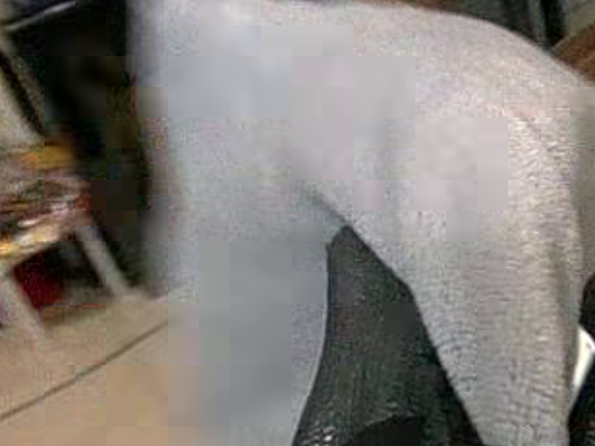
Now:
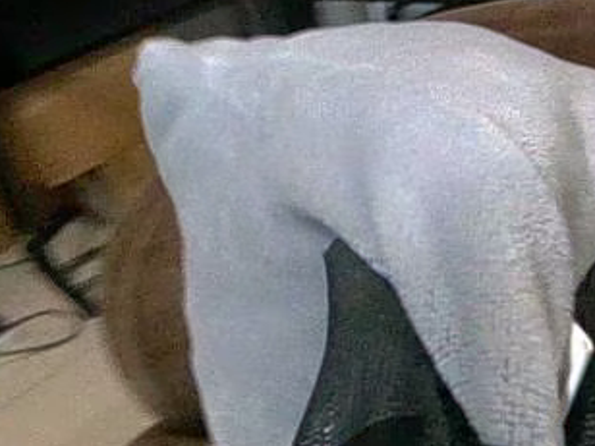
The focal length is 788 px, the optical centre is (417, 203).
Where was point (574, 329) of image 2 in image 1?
on the gripper
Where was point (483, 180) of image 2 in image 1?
moved
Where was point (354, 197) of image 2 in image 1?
moved
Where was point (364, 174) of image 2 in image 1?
moved
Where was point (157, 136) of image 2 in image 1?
moved
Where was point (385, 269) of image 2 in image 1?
moved
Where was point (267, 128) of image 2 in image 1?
moved
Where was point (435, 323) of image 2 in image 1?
moved
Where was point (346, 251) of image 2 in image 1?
on the gripper
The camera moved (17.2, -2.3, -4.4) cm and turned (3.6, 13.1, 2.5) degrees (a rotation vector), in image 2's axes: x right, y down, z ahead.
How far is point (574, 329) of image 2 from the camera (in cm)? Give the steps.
Match in image 1: it moves with the camera, so can't triangulate
Depth ≈ 6.2 cm
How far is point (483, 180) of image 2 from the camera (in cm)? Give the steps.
Match in image 1: it moved, so can't triangulate
Depth ≈ 6.4 cm
